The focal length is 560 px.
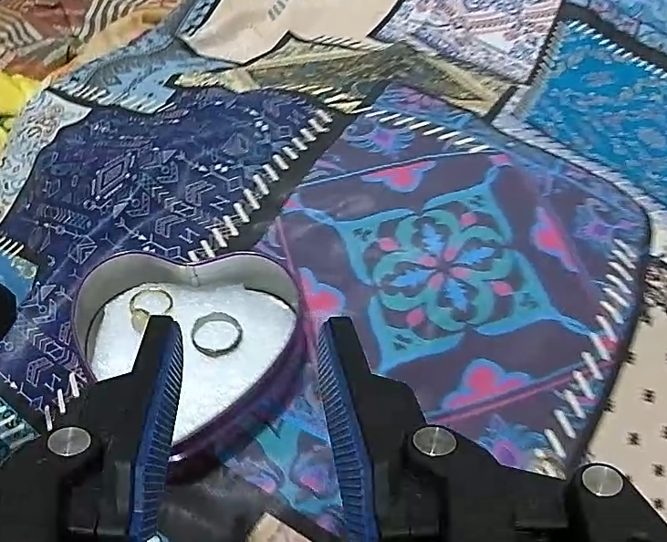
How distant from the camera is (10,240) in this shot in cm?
34.9

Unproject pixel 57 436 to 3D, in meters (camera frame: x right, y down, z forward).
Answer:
(-0.041, 0.026, 0.076)

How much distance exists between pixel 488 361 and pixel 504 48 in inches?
15.74

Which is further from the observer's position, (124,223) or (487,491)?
(124,223)

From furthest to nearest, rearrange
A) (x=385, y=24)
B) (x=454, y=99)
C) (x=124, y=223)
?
(x=385, y=24)
(x=454, y=99)
(x=124, y=223)

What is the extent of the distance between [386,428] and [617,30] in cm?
62.2

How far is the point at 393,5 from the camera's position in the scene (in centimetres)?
57.1

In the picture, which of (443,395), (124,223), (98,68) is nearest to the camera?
(443,395)

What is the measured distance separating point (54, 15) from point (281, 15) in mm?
605

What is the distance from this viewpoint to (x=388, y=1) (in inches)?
22.53

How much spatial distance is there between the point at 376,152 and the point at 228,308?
0.449ft

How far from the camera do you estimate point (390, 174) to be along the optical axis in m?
0.314

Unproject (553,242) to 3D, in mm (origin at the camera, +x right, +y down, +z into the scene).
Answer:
(118, -12, 286)

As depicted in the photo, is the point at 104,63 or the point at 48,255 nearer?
the point at 48,255

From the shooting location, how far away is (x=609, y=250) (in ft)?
0.944

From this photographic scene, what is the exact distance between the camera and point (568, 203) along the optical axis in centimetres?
30.8

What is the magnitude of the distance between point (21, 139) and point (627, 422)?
469 mm

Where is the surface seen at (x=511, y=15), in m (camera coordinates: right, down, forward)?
(0.204, -0.268, 0.550)

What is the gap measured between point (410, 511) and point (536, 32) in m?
0.582

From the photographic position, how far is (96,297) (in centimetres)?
24.2

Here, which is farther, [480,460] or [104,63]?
[104,63]

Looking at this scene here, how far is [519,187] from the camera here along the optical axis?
1.016 feet

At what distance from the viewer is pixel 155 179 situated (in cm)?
31.2
